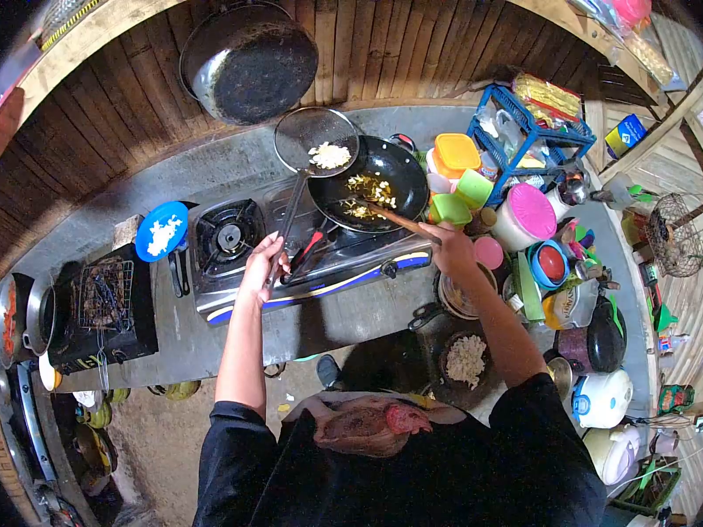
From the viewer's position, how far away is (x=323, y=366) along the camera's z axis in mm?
1329

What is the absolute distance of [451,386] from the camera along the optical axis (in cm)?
71.0

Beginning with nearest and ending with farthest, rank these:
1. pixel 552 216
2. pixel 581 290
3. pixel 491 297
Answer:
1. pixel 491 297
2. pixel 581 290
3. pixel 552 216

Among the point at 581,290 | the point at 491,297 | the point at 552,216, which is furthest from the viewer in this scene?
the point at 552,216

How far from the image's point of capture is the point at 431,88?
66.8cm

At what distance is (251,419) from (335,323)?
463 mm

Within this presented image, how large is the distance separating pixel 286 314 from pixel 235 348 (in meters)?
0.38

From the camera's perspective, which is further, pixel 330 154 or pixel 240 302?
pixel 330 154

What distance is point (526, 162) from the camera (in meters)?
0.73

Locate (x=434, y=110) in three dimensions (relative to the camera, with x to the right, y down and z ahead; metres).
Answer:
(0.266, -0.506, 0.753)

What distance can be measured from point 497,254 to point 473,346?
1.006 ft

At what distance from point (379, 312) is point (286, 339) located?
0.28 metres

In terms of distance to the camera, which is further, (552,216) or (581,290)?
(552,216)

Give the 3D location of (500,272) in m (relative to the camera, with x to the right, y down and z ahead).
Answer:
(0.508, 0.028, 0.824)

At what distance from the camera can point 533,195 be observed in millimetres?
736

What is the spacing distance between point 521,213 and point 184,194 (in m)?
1.10

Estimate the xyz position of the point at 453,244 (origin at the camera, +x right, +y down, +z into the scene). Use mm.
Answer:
(183, -35, 463)

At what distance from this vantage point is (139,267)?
77.1cm

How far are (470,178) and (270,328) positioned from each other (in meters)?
0.78

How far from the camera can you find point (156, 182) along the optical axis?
26.04 inches

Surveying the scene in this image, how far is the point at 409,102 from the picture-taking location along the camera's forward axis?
2.331 feet

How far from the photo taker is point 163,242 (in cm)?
72.2

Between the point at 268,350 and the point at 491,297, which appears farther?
the point at 268,350
